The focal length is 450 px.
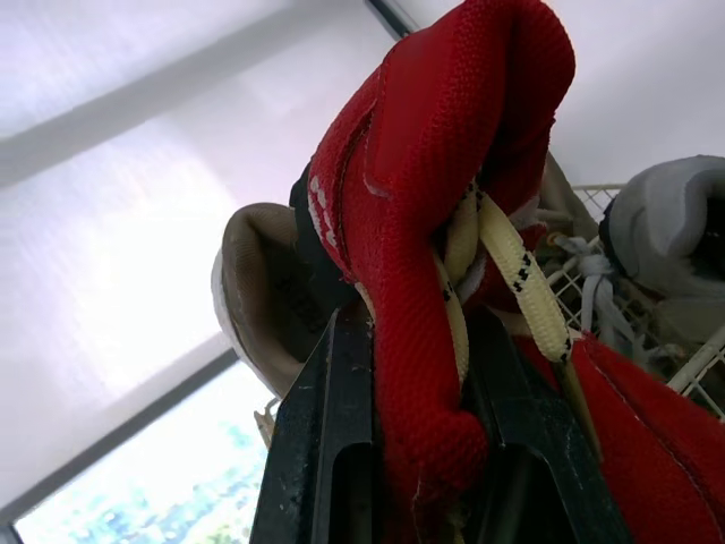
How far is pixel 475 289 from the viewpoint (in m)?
0.076

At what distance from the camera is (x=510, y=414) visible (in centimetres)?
6.4

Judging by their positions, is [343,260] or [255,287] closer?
[343,260]

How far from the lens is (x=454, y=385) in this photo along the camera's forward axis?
0.062 metres

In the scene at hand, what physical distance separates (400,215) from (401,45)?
36 millimetres

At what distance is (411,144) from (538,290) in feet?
0.099

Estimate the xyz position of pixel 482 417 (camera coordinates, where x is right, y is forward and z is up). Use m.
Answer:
(0.017, 0.064, -0.021)

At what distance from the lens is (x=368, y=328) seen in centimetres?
7.7

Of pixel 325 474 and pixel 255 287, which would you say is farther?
pixel 255 287

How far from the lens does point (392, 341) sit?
0.064 meters

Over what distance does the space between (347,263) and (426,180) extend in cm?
2.7

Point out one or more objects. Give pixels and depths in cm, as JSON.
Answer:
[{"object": "red shoe", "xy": [441, 260], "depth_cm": 7.1}]

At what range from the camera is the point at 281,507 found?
0.055 m

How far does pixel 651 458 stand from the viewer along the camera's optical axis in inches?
2.75

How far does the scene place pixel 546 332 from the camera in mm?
74

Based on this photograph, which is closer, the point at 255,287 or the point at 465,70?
the point at 465,70

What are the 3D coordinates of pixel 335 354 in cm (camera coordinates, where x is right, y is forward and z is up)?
(-0.5, 7.1, -1.4)
